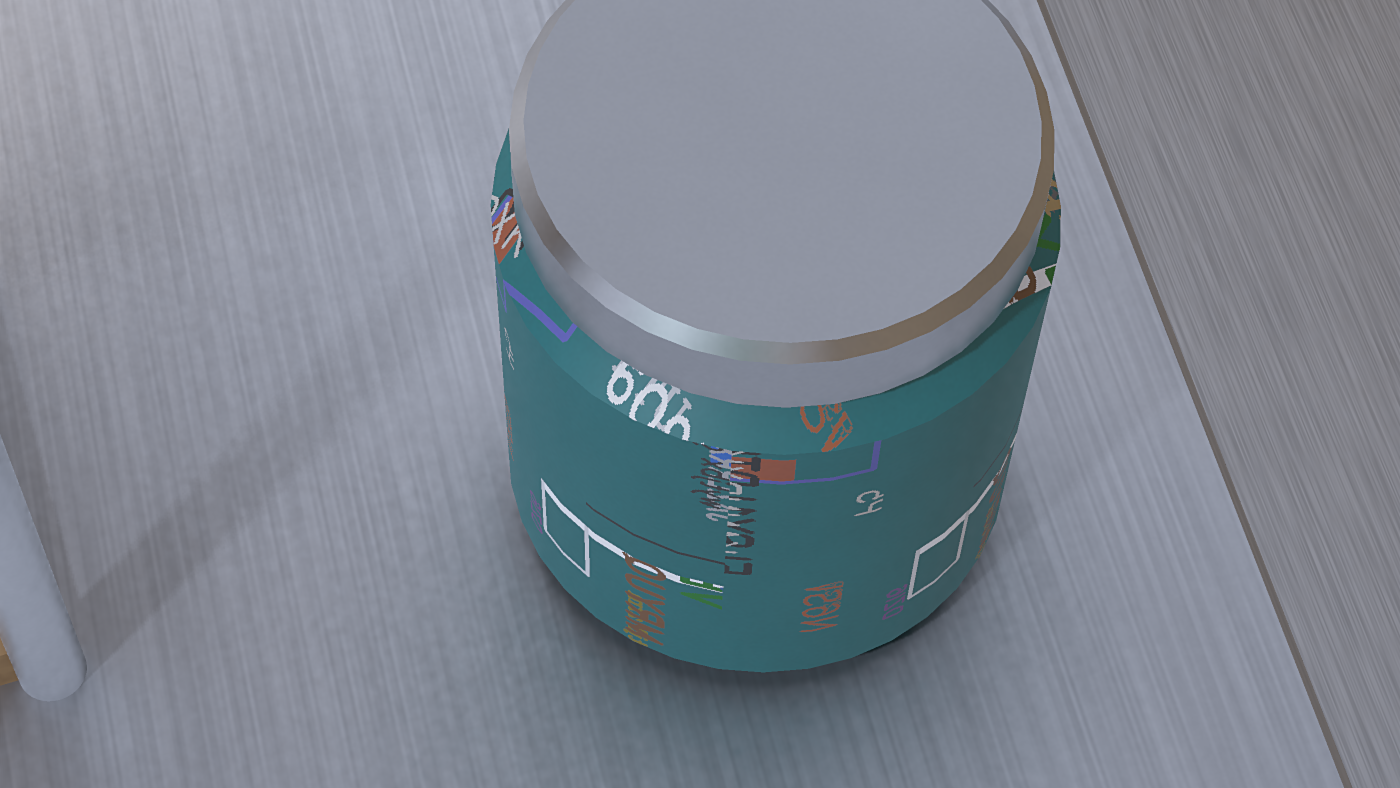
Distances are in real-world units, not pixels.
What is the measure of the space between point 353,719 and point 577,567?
0.139 ft

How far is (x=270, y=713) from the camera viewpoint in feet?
1.46

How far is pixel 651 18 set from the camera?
1.293 ft

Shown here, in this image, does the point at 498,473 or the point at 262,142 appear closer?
the point at 498,473

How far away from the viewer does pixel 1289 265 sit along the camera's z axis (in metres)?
1.56

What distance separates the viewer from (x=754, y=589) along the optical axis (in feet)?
1.37

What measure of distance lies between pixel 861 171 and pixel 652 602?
82 millimetres

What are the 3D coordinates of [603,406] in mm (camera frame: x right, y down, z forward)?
(-13, 2, 388)

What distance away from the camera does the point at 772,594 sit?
0.42 metres

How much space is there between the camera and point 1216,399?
4.968 ft

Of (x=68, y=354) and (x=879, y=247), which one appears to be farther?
(x=68, y=354)

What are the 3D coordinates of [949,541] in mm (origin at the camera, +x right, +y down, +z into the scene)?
(37, 22, 428)

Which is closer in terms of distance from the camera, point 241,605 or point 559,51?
point 559,51

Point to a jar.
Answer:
[770, 311]

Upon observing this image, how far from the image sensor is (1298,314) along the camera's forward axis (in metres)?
1.54

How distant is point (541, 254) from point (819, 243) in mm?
37

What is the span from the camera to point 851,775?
1.445 feet
